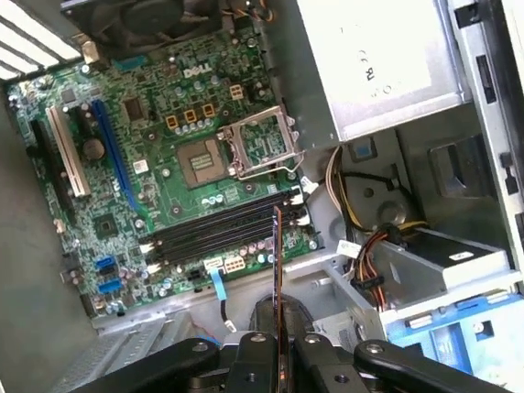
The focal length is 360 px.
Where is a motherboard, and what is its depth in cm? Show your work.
Position in the image: (164, 155)
Opposite edges: (48, 204), (292, 130)
Size in the image = sqrt((292 - 48)^2 + (204 - 130)^2) = 255 px
Actual size: about 24.8 cm
Depth = focal length * actual size / size in the image = 360 * 24.8 / 255 = 35.0 cm
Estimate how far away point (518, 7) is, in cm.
19.1
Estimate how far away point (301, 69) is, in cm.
24.7
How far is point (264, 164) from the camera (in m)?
0.338
